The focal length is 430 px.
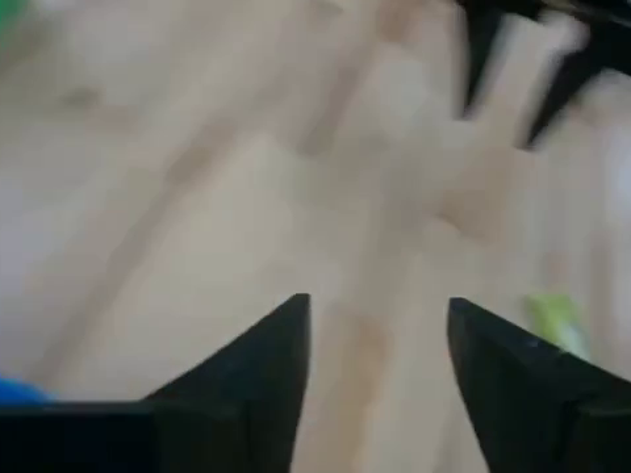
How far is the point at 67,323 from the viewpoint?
21.4cm

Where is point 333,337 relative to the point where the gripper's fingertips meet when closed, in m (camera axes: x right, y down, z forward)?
(-0.006, 0.042, 0.157)

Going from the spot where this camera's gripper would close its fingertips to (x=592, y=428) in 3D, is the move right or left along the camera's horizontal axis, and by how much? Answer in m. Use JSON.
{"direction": "right", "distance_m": 0.018}

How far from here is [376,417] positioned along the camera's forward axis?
0.25 metres

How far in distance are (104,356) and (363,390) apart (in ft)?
0.47

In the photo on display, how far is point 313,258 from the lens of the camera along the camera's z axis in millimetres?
290

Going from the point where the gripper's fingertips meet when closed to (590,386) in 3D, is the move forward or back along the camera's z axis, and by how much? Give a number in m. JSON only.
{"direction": "back", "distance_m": 0.049}

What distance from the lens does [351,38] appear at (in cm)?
44.5

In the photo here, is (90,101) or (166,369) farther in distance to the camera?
(90,101)

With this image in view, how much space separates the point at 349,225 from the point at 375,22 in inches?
11.27

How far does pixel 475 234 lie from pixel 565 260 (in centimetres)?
11.1

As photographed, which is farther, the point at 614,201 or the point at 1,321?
the point at 614,201

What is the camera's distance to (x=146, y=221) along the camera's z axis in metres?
0.26

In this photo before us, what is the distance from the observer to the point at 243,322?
248mm

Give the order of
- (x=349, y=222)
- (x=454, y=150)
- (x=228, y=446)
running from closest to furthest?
1. (x=228, y=446)
2. (x=349, y=222)
3. (x=454, y=150)

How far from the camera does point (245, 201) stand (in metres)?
0.29

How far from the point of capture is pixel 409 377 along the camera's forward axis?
27.1 centimetres

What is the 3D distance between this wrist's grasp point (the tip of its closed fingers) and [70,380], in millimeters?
168

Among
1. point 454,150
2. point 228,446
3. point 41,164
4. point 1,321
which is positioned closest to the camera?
point 228,446

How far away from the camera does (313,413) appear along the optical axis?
0.777 ft

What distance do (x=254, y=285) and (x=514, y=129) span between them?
1.237 ft

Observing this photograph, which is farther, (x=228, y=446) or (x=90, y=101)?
(x=90, y=101)

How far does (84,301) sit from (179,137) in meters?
0.13

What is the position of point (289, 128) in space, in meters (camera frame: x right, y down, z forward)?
(-0.020, -0.087, 0.344)

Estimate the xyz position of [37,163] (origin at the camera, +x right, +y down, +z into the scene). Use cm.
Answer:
(-15.7, -4.1, 25.0)

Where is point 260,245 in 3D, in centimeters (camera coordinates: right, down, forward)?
(-3.5, 0.6, 27.9)

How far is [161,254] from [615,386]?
0.23 meters
